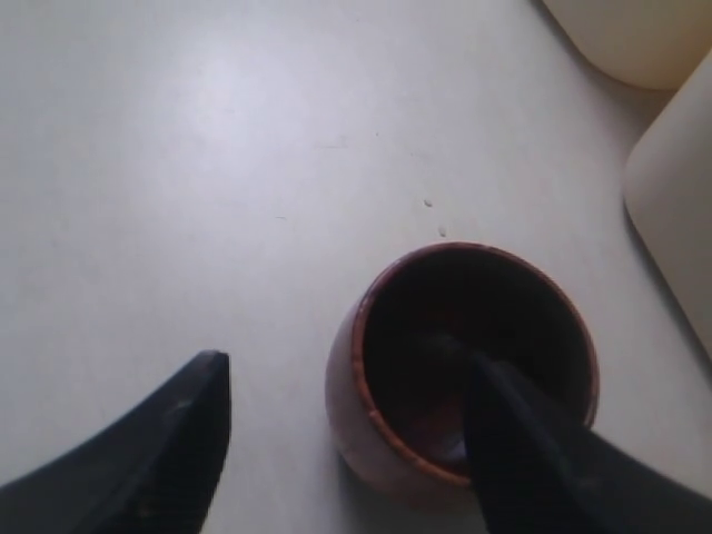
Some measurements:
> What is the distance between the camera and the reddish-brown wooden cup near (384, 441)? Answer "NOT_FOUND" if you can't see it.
approximately 5.3 in
